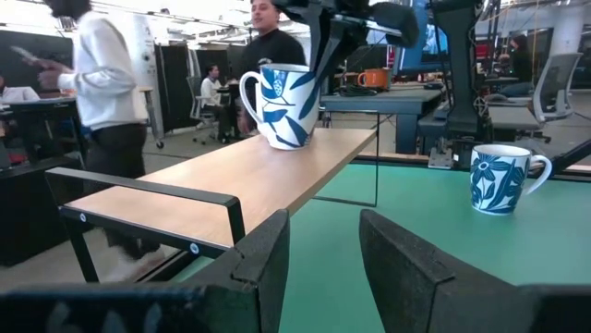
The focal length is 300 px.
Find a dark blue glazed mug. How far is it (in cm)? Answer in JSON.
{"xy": [501, 162], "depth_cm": 47.1}
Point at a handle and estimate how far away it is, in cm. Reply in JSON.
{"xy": [536, 158], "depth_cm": 50.3}
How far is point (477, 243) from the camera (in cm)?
43.0
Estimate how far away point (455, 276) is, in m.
0.060
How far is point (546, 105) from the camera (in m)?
3.193
